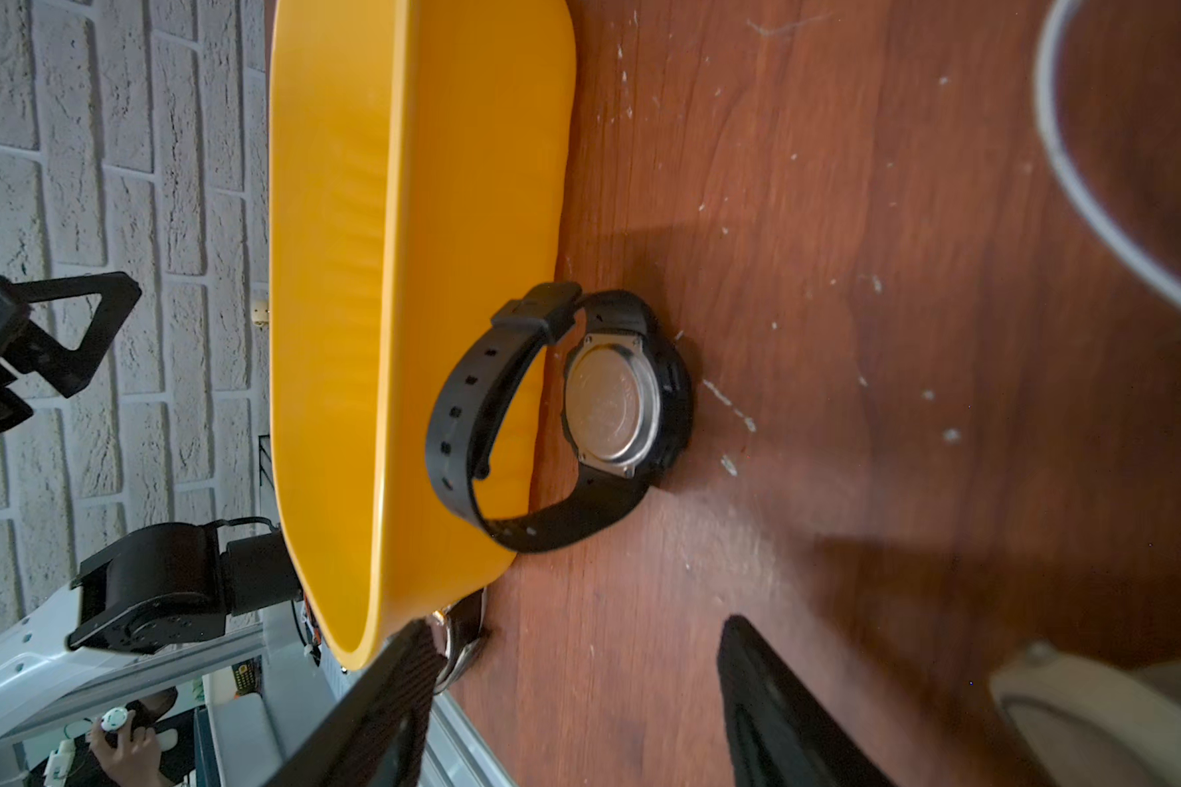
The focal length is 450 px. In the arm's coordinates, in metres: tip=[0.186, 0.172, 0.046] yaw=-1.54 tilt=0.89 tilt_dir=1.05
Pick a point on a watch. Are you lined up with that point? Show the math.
Watch: at (630, 388)
Spot straight below the gripper: (688, 589)
Gap right in the picture: about -0.010 m
Gap up in the picture: about 0.050 m
Picture right, in the arm's axes = (cos(yaw), sin(yaw)) = (cos(-1.54), sin(-1.54)) = (0.031, -1.000)
Picture up, in the arm's axes = (-sin(yaw), cos(yaw)) = (1.000, 0.031)
Move = gap right * picture right + gap up * picture up = -0.010 * (0.031, -1.000) + 0.050 * (1.000, 0.031) = (0.050, 0.012) m
New position = tip + move = (0.186, 0.172) + (0.050, 0.012) = (0.236, 0.184) m
Length of the move = sqrt(0.050^2 + 0.012^2) = 0.051 m
Lined up (within 0.02 m)? 0.051 >= 0.02, so no
